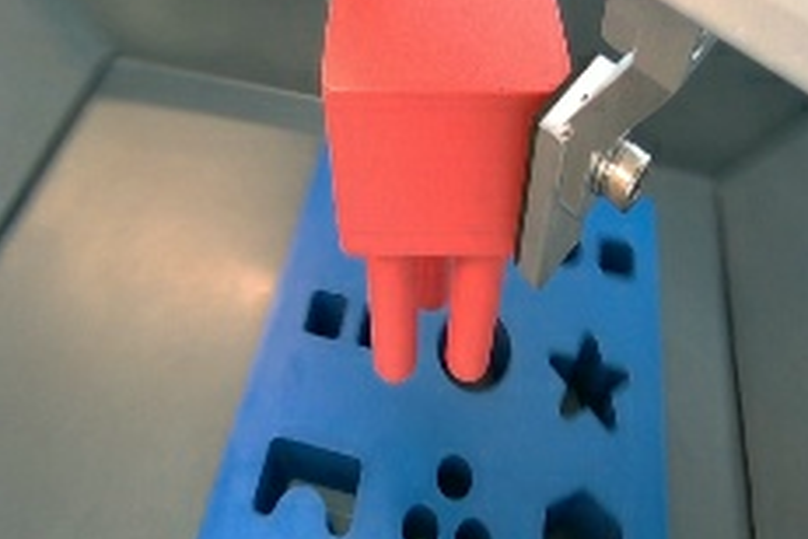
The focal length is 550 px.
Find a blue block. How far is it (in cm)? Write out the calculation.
Position in the image: (515, 526)
Edge pixels: (260, 358), (662, 464)
Apparent span = √((662 − 260)² + (464 − 358)²) = 416 px
Physical span ≈ 22.3 cm
Depth = focal length × physical span ÷ apparent span = 550 × 22.3 ÷ 416 = 29.5 cm
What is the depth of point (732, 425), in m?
0.352
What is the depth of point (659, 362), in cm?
31.3
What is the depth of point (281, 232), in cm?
41.0
